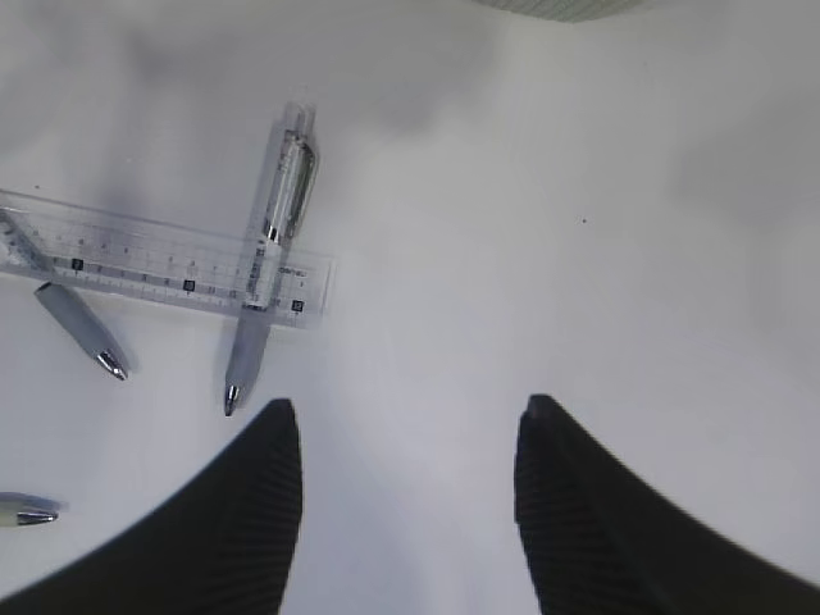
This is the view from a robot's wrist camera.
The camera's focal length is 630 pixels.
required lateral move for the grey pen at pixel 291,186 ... left
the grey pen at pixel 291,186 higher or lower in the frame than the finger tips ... higher
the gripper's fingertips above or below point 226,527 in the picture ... above
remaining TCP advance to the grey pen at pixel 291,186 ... 18.7 centimeters
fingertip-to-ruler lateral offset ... 12.2 centimeters left
